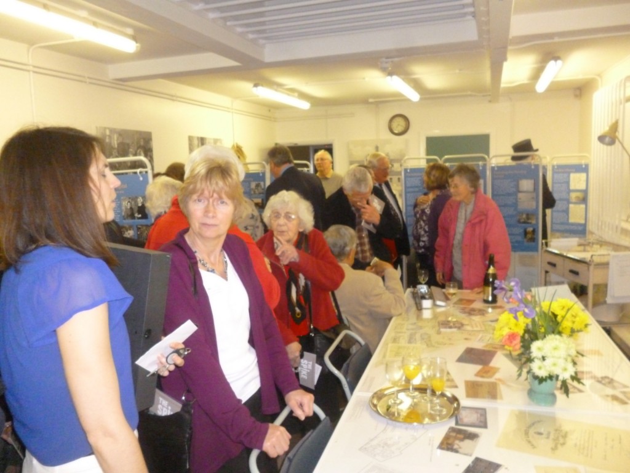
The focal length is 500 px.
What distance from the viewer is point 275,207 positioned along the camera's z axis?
2.70 metres

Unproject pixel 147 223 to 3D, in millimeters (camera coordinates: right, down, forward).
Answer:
(-1489, -112, 4430)

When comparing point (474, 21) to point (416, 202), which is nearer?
point (474, 21)

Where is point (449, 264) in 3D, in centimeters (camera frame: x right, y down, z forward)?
(109, 23, 401)

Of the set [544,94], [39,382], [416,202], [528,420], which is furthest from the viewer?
[544,94]

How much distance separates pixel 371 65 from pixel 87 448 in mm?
5703

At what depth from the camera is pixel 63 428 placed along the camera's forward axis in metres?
1.11

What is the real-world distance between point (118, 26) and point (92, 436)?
4.17m

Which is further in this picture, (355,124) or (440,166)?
(355,124)

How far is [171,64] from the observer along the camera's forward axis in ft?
17.7

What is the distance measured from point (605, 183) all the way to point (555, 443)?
5264mm

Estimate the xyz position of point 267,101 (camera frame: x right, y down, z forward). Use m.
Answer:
(-0.85, -2.43, 8.98)

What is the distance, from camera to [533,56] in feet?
19.2

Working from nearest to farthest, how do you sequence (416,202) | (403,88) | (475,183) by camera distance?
(475,183) → (416,202) → (403,88)

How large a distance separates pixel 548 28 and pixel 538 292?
2858mm

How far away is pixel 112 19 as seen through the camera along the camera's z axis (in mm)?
4133

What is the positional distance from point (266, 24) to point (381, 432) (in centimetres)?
346

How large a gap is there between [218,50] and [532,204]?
12.4 ft

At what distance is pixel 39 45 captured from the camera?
4605 millimetres

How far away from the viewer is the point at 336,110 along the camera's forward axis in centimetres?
980

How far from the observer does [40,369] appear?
1057 mm

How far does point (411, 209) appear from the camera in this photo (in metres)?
6.08
